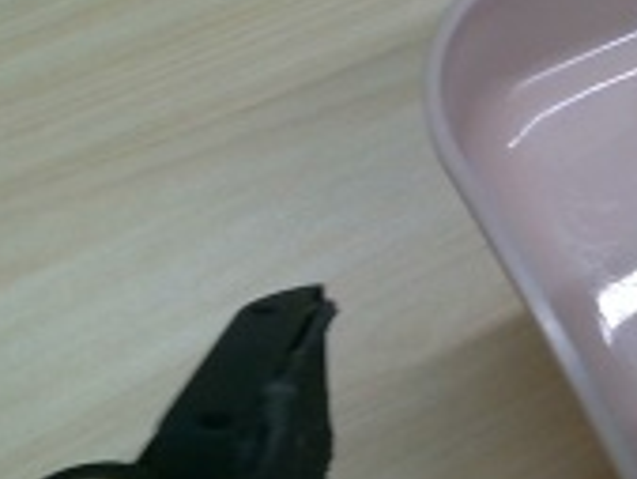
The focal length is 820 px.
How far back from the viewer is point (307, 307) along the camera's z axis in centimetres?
9.8

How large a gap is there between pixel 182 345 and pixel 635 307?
0.116 m

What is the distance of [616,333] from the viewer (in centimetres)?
17.7

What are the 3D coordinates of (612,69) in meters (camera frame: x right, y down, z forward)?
(0.071, -0.041, 0.193)

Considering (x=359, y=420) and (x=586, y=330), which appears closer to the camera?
(x=586, y=330)

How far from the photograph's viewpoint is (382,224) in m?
0.223

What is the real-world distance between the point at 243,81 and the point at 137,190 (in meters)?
0.042

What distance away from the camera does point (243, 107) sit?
238 millimetres

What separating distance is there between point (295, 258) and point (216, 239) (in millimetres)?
22

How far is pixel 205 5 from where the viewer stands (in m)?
0.249

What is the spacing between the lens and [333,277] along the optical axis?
8.69 inches

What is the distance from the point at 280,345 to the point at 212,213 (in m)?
0.145

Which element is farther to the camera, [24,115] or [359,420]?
[24,115]

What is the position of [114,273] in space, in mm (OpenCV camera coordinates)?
(-53, 10, 230)

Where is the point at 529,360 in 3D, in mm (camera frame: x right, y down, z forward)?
(55, 31, 206)

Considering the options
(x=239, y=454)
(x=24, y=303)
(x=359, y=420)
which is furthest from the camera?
(x=24, y=303)

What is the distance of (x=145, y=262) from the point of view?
23.0 centimetres

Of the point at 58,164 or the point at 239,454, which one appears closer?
the point at 239,454

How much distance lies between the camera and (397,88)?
23.4cm

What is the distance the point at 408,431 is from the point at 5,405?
0.105 meters

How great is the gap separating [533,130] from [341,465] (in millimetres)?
96

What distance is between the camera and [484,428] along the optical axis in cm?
20.3

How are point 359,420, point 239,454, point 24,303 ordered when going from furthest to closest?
point 24,303
point 359,420
point 239,454
